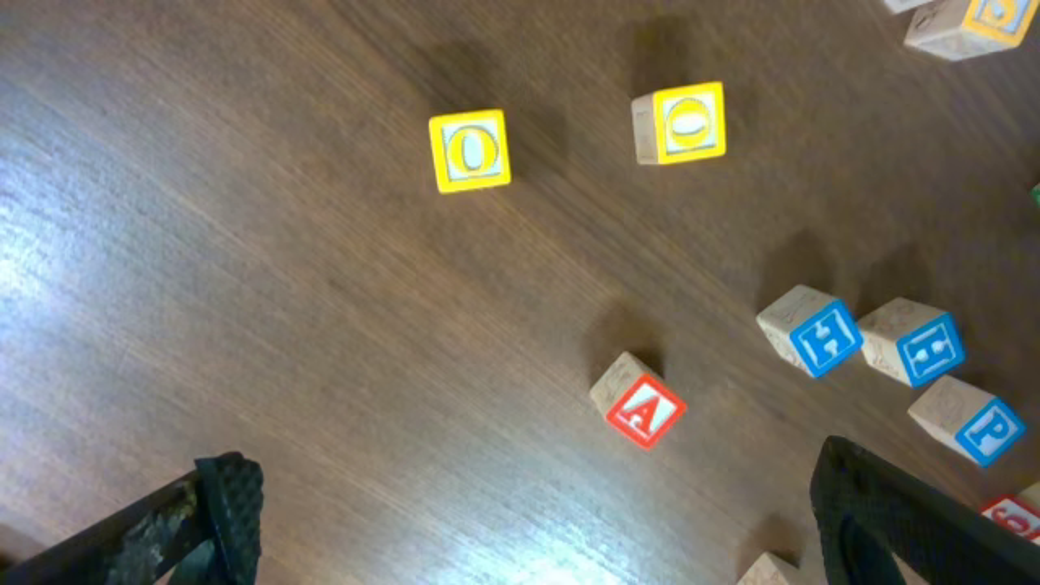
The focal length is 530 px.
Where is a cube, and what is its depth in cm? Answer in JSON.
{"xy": [806, 324], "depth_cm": 25.0}
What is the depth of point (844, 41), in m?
0.250
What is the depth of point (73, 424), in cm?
25.8
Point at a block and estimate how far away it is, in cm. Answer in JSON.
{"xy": [680, 112], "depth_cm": 22.0}
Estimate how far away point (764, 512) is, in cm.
31.0
